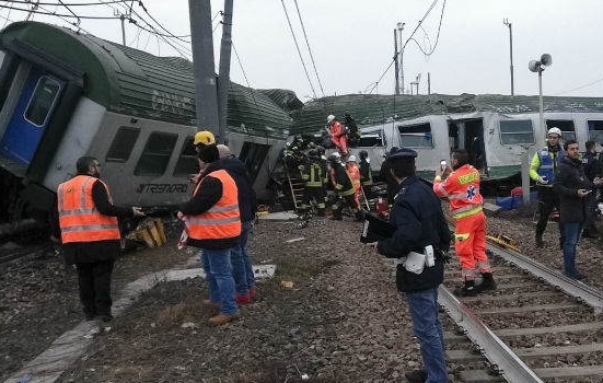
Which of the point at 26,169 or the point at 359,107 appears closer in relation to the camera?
the point at 26,169

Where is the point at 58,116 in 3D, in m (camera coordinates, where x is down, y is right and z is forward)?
(-1.10, -3.57, 8.00)

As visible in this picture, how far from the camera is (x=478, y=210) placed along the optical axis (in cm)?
586

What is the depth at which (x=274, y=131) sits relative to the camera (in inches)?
579

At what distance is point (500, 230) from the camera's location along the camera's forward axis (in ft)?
34.6

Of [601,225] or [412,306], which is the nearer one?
[412,306]

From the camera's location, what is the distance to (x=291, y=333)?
4.85 m

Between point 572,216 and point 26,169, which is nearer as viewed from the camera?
point 572,216

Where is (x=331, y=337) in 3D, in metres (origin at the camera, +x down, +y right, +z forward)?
(1.28, 0.26, 4.77)

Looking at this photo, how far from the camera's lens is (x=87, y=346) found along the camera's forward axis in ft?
16.0

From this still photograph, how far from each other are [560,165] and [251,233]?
6265 millimetres

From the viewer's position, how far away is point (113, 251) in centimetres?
532

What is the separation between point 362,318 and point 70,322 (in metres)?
3.04

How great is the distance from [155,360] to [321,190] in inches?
355

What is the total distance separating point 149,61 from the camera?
10245mm

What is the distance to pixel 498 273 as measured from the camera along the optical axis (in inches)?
274

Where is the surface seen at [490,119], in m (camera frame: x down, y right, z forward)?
(-2.22, 5.85, 16.79)

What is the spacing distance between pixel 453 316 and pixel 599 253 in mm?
4102

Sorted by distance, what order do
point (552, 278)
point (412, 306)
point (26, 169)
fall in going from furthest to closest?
point (26, 169) → point (552, 278) → point (412, 306)

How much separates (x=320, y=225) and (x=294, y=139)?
13.4 feet

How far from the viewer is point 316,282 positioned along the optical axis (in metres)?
6.79

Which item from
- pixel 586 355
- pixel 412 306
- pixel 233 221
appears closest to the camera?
pixel 412 306

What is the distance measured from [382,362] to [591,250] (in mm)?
5610
